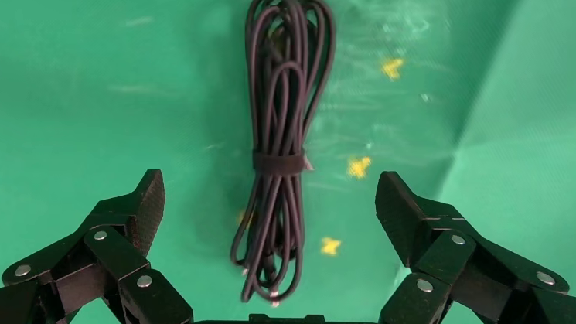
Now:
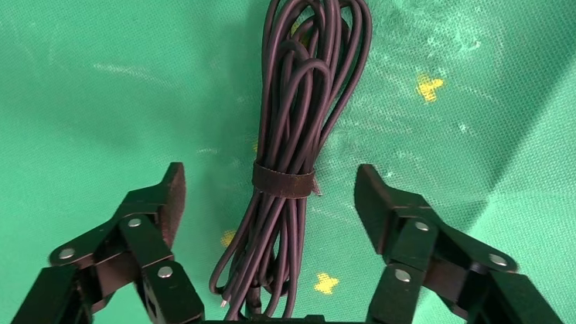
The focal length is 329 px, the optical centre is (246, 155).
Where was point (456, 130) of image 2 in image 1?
[419, 99]
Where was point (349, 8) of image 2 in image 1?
[312, 11]
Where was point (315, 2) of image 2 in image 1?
[282, 12]
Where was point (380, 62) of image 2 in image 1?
[347, 51]
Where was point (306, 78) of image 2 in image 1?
[282, 77]
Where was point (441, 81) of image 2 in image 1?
[401, 60]
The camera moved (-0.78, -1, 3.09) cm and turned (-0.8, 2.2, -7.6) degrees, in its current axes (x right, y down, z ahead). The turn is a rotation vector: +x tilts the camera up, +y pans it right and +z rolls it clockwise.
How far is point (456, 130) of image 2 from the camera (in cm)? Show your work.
In image 1: (419, 99)
Lens distortion: small
With the camera's turn undone = (419, 99) rotated by (0.8, -2.2, 7.6) degrees = (410, 118)
Shift in x = 410 - 456 = -46 px
Pixels from centre = 410 - 246 = 164 px
Depth = (focal length * move right - pixels from centre * move ahead) / shift = (329 * (-0.78) - 164 * 3.09) / (-46) = (-256.62 - 506.76) / (-46) = -763.38 / (-46) = 16.6 cm
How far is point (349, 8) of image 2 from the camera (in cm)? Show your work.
In image 1: (312, 11)
Lens distortion: small
With the camera's turn undone = (312, 11) rotated by (0.8, -2.2, 7.6) degrees = (318, 16)
Shift in x = 318 - 349 = -31 px
Pixels from centre = 318 - 246 = 72 px
Depth = (focal length * move right - pixels from centre * move ahead) / shift = (329 * (-0.78) - 72 * 3.09) / (-31) = (-256.62 - 222.48) / (-31) = -479.1 / (-31) = 15.5 cm
